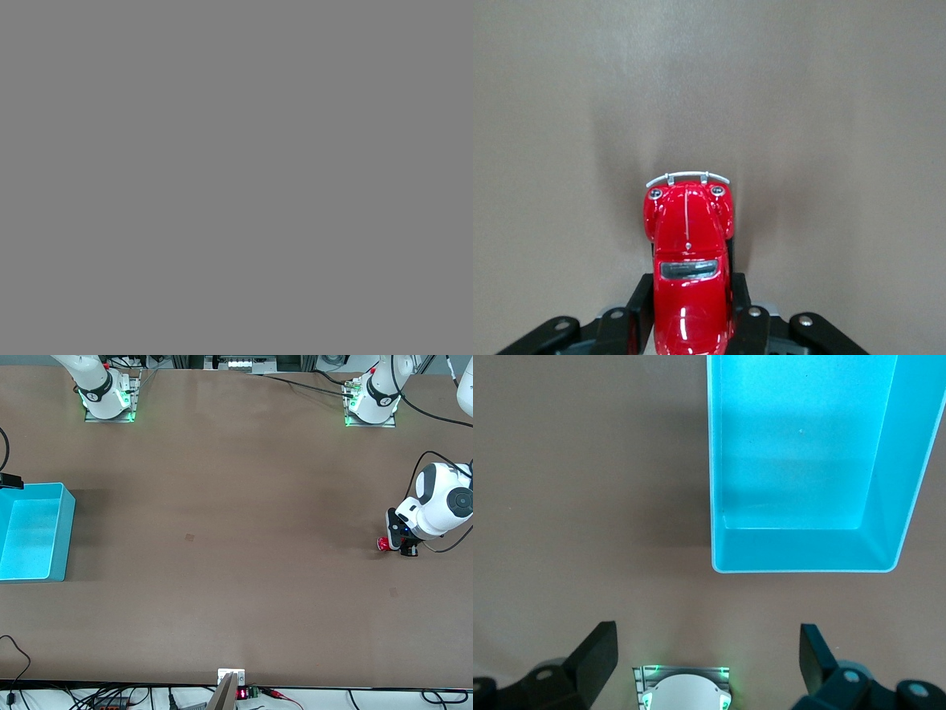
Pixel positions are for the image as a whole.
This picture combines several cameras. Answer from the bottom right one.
**Checking: how far is the box at <891, 493> from my camera right now, in centimetres?**
39.9

**Find the gripper displacement, left-right and up-down in the camera view, that aligns it with the box at <891, 493>. Measure in centimetres.**
21.8 right, then 6.4 up

